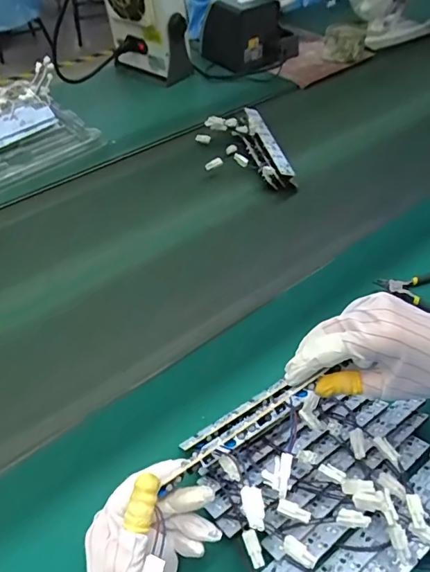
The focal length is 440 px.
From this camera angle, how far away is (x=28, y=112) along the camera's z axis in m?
0.833

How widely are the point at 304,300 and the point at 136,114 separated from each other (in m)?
0.747

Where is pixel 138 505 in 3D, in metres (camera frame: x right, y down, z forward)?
(-0.052, 0.150, 0.304)

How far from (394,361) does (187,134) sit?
595 millimetres

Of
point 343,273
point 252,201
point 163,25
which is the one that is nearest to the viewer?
point 343,273

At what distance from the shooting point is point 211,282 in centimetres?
71.1

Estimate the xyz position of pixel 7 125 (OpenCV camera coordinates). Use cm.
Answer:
(-37.4, -28.9, 79.9)

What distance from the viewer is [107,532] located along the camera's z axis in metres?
0.319

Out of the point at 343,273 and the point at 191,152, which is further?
the point at 191,152

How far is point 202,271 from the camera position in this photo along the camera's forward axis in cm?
69.9

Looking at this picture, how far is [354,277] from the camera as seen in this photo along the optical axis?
21.59 inches

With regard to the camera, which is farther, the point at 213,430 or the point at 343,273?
the point at 343,273

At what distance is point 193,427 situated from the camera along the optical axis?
0.477 metres

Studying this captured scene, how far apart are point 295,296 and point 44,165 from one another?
1.675 feet

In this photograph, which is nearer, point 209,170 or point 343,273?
point 343,273

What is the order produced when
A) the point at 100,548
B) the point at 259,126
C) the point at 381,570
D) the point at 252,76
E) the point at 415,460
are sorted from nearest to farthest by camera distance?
the point at 100,548 < the point at 381,570 < the point at 415,460 < the point at 259,126 < the point at 252,76

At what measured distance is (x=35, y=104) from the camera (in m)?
0.852

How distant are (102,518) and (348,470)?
0.208 metres

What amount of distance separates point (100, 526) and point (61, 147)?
0.658 metres

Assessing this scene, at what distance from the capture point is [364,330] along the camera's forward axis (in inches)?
12.02

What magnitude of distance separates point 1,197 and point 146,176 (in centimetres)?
23.6

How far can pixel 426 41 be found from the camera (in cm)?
104.3

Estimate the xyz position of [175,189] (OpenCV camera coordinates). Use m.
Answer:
(-0.065, -0.157, 0.723)
